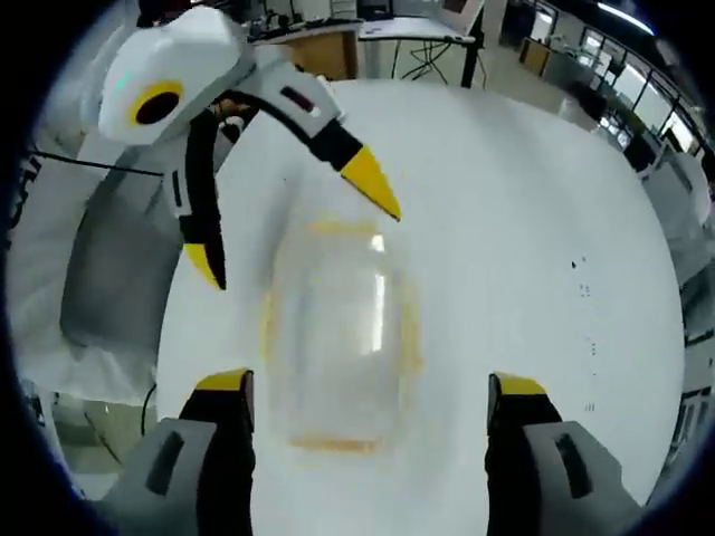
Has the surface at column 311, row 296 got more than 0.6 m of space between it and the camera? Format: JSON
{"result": false}
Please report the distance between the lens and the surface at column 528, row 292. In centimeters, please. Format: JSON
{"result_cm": 24.3}
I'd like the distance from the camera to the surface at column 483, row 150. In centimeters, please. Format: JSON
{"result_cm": 33.8}
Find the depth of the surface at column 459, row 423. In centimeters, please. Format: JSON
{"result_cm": 19.6}
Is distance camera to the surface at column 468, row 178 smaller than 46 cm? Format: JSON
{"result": true}
